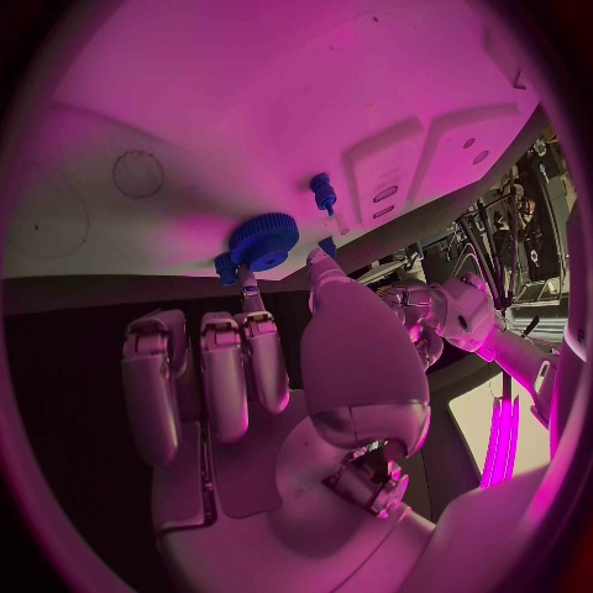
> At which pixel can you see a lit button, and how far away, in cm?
not in view
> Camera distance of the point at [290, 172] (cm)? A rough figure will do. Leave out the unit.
8
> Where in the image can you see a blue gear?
[261, 239]
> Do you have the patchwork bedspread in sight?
no
